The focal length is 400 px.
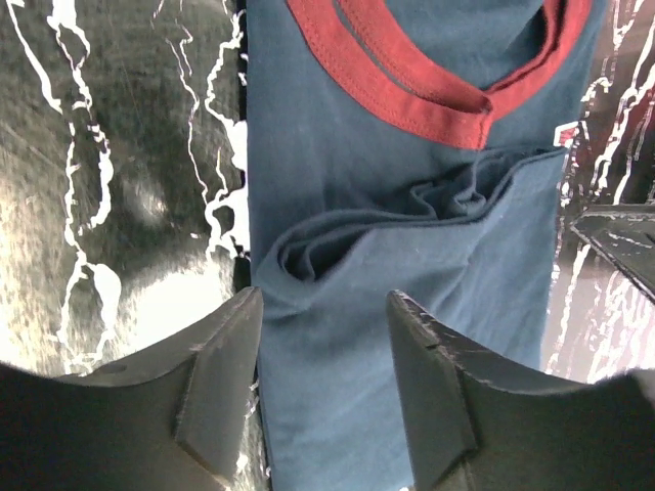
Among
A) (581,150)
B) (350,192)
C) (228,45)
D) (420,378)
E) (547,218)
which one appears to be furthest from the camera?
(581,150)

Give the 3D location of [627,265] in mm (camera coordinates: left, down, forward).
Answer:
(-170, 9, 225)

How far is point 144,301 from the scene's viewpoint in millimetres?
164

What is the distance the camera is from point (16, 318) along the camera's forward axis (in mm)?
142

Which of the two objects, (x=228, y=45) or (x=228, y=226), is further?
(x=228, y=226)

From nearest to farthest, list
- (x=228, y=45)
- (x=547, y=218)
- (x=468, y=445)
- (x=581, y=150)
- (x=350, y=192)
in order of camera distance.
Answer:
1. (x=468, y=445)
2. (x=228, y=45)
3. (x=350, y=192)
4. (x=547, y=218)
5. (x=581, y=150)

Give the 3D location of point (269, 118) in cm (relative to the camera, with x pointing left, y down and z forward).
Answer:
(2.4, -5.4, 16.4)

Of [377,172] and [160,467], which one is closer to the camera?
[160,467]

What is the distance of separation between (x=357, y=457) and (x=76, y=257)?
188 millimetres

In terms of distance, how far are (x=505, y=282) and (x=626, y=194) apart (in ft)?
0.648

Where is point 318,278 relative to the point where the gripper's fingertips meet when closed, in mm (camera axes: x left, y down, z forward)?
(3, -6, 26)

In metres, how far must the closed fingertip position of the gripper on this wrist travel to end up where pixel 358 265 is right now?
0.040

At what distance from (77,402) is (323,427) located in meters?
0.190

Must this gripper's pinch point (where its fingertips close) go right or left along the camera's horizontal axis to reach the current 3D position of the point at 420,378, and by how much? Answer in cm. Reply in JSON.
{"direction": "right", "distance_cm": 2.4}

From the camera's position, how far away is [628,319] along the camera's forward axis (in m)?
0.459

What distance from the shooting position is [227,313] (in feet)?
0.366

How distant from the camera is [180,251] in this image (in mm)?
166

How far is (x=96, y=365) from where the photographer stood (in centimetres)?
16.1

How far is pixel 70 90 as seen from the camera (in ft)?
0.431

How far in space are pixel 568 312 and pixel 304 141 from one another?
0.325 metres

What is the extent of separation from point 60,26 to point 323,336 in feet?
0.513

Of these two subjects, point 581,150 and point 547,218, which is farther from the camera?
point 581,150

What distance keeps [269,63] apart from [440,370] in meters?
0.131

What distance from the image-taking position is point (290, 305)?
17.6 centimetres

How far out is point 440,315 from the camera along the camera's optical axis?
0.744 ft

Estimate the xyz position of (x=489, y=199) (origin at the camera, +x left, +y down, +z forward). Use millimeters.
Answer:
(-85, -26, 211)

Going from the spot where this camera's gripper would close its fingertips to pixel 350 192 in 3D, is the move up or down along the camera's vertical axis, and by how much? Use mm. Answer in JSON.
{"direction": "up", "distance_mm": 47}
